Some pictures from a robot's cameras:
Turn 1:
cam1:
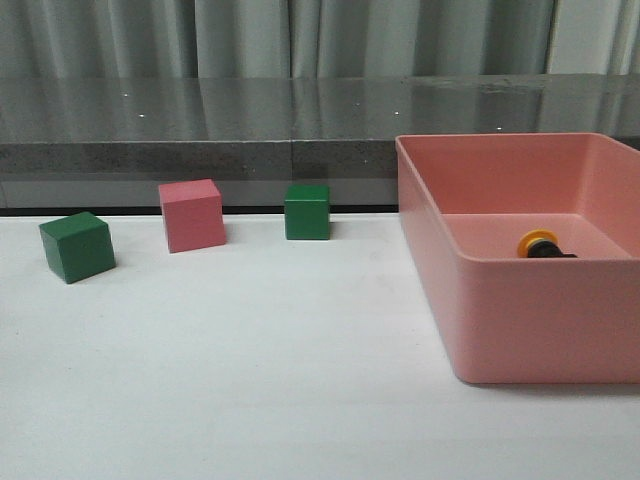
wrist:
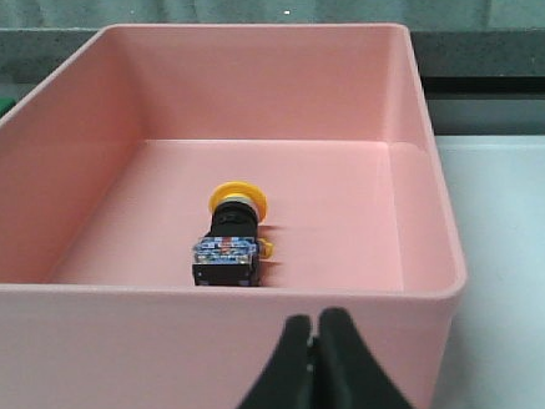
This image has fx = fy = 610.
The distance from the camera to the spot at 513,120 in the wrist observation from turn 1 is 52.6 centimetres.
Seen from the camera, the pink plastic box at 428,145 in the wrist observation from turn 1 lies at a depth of 31.0 centimetres.
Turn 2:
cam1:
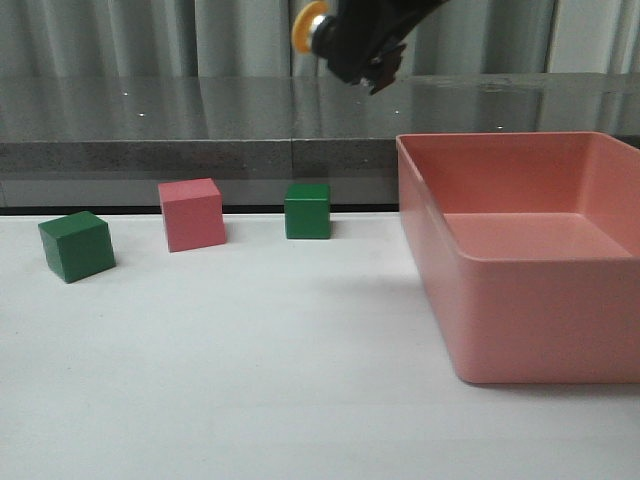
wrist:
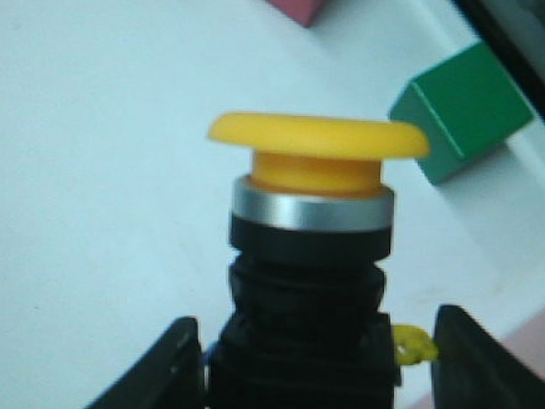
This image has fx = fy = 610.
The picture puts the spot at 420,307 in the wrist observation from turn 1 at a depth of 21.3 centimetres.
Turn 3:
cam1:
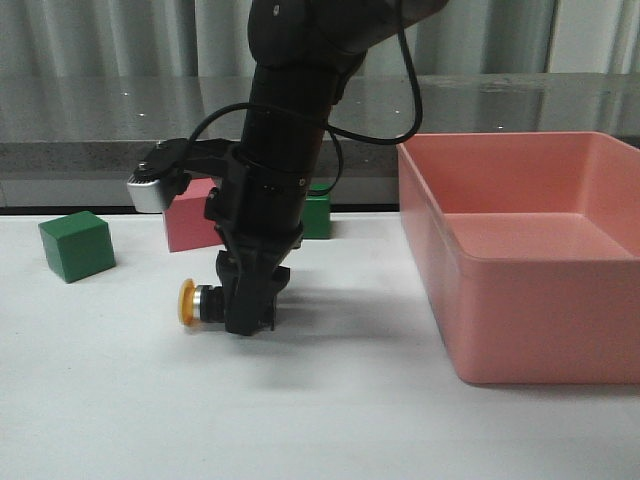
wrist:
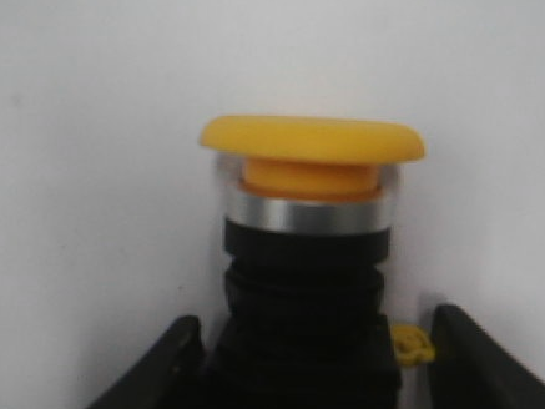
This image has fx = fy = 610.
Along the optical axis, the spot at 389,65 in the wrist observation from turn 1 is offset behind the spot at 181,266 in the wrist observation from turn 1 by 9.2 centimetres.
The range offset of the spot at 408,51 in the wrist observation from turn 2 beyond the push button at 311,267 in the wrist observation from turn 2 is 26.8 centimetres.
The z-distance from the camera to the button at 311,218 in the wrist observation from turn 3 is 9.2 centimetres.
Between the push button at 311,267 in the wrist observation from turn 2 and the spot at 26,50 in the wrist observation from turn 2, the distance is 30.4 centimetres.
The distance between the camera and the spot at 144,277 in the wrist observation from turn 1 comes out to 38.6 centimetres.
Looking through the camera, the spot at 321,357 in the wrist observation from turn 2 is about 9.5 centimetres away.
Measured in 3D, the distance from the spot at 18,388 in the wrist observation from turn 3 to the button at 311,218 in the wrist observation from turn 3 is 7.5 centimetres.
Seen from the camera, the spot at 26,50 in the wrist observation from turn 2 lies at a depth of 34.7 centimetres.
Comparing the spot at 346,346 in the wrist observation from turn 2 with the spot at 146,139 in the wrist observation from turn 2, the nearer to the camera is the spot at 346,346 in the wrist observation from turn 2.
